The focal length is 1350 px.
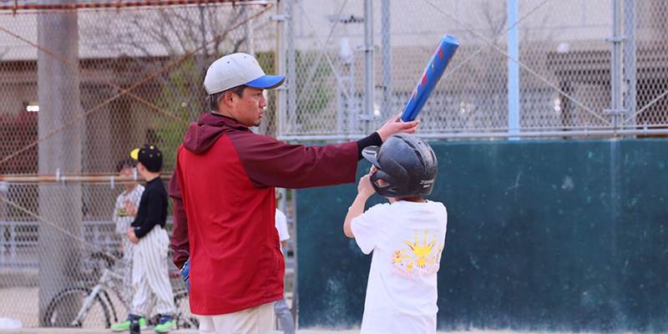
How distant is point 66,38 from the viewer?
13531mm

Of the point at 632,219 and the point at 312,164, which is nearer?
the point at 312,164

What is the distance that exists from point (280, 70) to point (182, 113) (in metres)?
1.55

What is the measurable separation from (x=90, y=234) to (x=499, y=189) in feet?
15.1

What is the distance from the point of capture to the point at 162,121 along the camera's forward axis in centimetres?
1356

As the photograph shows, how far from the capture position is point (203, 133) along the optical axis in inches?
239

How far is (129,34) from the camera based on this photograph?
13.3 meters

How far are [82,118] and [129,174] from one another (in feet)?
2.80

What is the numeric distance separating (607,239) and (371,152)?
6.02 m

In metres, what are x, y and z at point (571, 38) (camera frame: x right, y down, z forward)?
(2.09, -1.13, 11.84)

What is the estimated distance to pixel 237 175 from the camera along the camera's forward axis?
595cm

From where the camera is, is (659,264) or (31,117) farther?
(31,117)

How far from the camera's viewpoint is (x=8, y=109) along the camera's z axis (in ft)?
45.0

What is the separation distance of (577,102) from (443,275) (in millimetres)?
1932

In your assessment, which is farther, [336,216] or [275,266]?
[336,216]

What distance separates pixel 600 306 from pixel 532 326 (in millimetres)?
622

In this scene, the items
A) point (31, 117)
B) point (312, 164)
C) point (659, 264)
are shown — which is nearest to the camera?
point (312, 164)

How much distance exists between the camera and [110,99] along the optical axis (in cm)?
1263

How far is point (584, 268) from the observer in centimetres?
1162

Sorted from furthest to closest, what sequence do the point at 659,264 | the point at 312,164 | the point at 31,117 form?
the point at 31,117
the point at 659,264
the point at 312,164

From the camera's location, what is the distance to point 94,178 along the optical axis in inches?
507

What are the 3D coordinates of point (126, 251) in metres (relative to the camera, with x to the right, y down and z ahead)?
(-2.05, 0.84, 13.28)

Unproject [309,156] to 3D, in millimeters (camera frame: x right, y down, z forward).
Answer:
(-110, -46, 5992)
